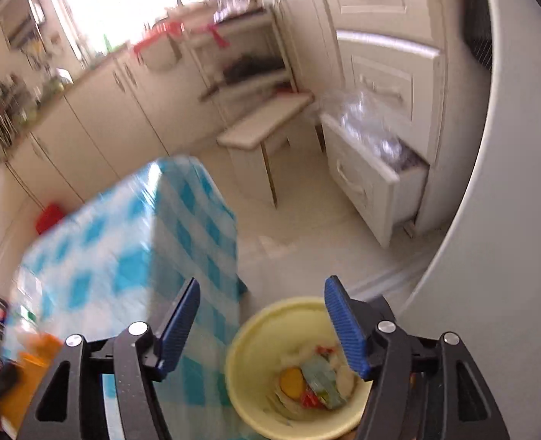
### The bin at <263, 350> or the point at <94, 159>: which one is farther away from the camera?
The point at <94, 159>.

### The point at <430, 307> or the point at <220, 112>: which one is farther away from the camera?
The point at <220, 112>.

### The point at <347, 383> or the point at <95, 88>: which one is farther away from the camera?
The point at <95, 88>.

### The point at <365, 308> or the point at <340, 255>: which one is farther away from the camera?
The point at <340, 255>.

### How far do you reckon the point at <220, 112> is from the point at <95, 88> (inches)?
Approx. 28.4 in.

### Estimate the real-world distance between the bin at <263, 350> and the point at <430, 307>. I need it in inches.
Approx. 11.2 in.

### Based on this photo, what's the distance between the point at <340, 255> and the point at <347, 383> (inches)?
Approx. 14.0 in.

